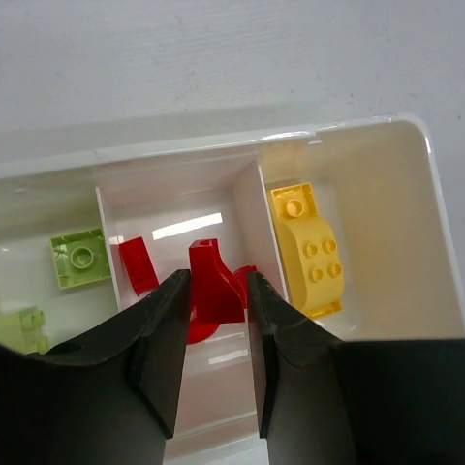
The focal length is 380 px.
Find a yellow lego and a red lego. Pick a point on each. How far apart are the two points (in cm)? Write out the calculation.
Yellow lego: pixel (306, 239), depth ≈ 24.6 cm
Red lego: pixel (134, 252), depth ≈ 23.9 cm
Offset across the image ≈ 11.0 cm
Depth offset = 24.6 − 23.9 = 0.7 cm
Total distance = √(offset across the image² + depth offset²) = √(11.0² + 0.7²) = 11.0 cm
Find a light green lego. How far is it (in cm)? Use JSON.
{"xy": [17, 331], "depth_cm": 20.5}
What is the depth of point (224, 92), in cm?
27.9
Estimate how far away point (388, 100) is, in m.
0.309
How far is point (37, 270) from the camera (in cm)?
23.9
